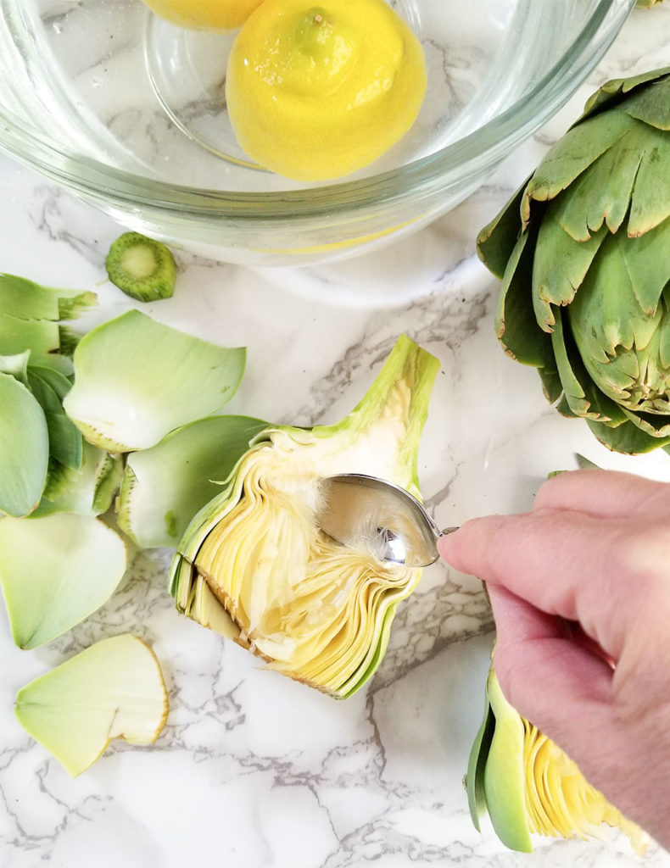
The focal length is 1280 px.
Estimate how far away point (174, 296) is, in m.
0.46
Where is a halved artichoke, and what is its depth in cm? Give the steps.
Location: (286, 544)
Endpoints: (254, 651), (403, 336)
Size in pixels = √((403 − 254)² + (651 − 336)²) = 348 px
Real size ≈ 12.0 cm
Distance from the camera = focal length × real size / size in pixels = 1280 × 12.0 / 348 = 44.1 cm
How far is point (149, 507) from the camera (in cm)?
44.9
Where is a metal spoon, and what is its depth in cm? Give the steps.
Location: (379, 518)
Endpoints: (321, 489), (436, 548)
Size in pixels = √((436 − 321)² + (548 − 489)²) = 129 px
Real size ≈ 4.5 cm
Distance from the camera = focal length × real size / size in pixels = 1280 × 4.5 / 129 = 44.7 cm
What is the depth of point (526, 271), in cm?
41.5
